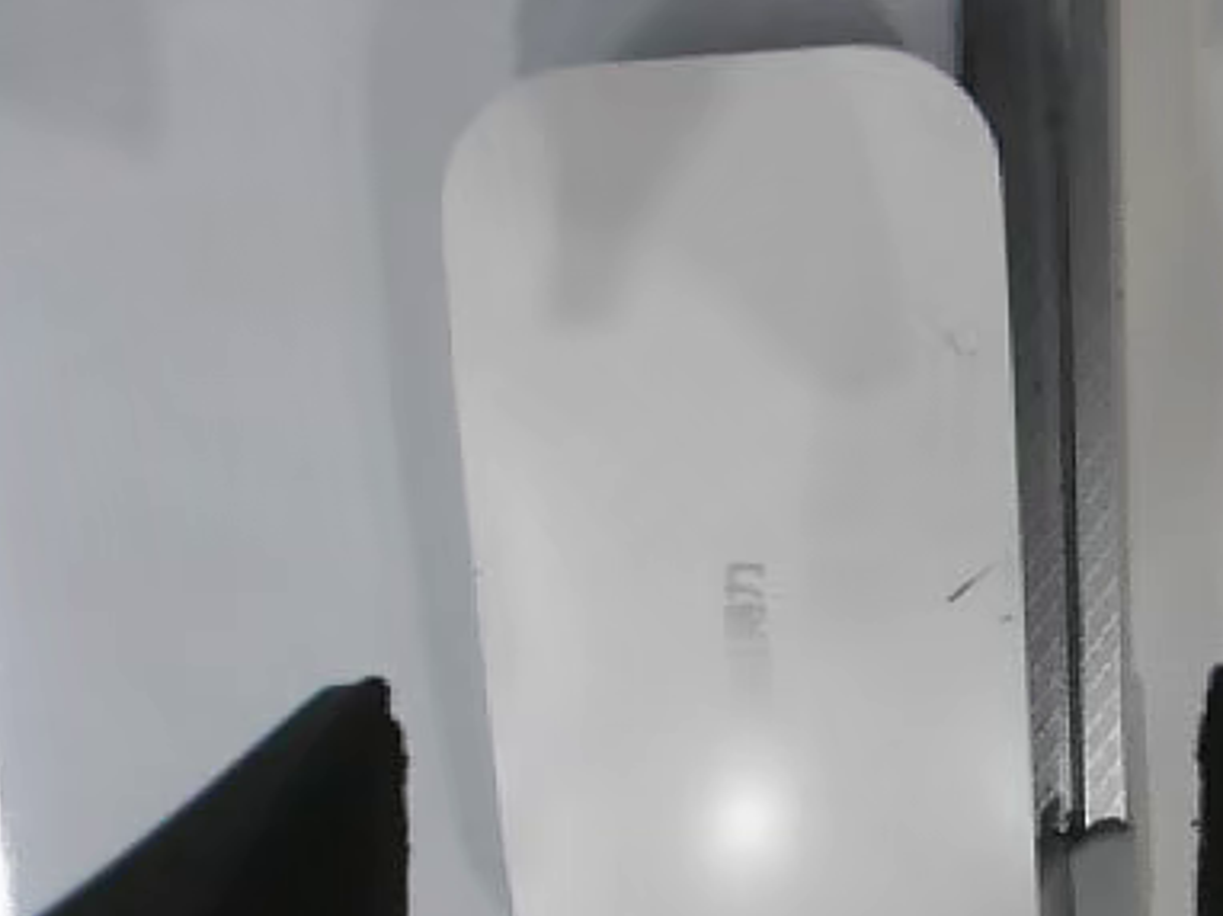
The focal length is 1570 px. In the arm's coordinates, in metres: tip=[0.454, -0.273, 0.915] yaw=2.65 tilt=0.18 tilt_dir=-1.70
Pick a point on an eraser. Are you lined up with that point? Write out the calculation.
Eraser: at (741, 606)
Where the gripper would land: (815, 550)
Offset right in the picture ≈ -0.008 m
Offset up in the picture ≈ -0.006 m
Picture right, in the arm's axes = (cos(yaw), sin(yaw)) = (cos(2.65), sin(2.65)) = (-0.882, 0.472)
Picture up, in the arm's axes = (-sin(yaw), cos(yaw)) = (-0.472, -0.882)
Move = offset right × picture right + offset up × picture up = -0.008 × (-0.882, 0.472) + (-0.006) × (-0.472, -0.882) = (0.010, 0.002) m
New position = tip + move = (0.454, -0.273) + (0.010, 0.002) = (0.464, -0.271) m
Length of the move = √(0.010² + 0.002²) = 0.010 m
Lined up (within 0.02 m)? 0.010 < 0.02, so yes
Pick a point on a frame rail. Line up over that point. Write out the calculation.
Frame rail: at (1061, 382)
Where the gripper would land: (815, 550)
Offset right in the picture ≈ 0.031 m
Offset up in the picture ≈ 0.012 m
Picture right, in the arm's axes = (cos(yaw), sin(yaw)) = (cos(2.65), sin(2.65)) = (-0.882, 0.472)
Picture up, in the arm's axes = (-sin(yaw), cos(yaw)) = (-0.472, -0.882)
Move = offset right × picture right + offset up × picture up = 0.031 × (-0.882, 0.472) + 0.012 × (-0.472, -0.882) = (-0.033, 0.004) m
New position = tip + move = (0.454, -0.273) + (-0.033, 0.004) = (0.421, -0.269) m
Length of the move = √((-0.033)² + 0.004²) = 0.033 m
Lined up to begin with (within 0.02 m)? 0.033 ≥ 0.02, so no
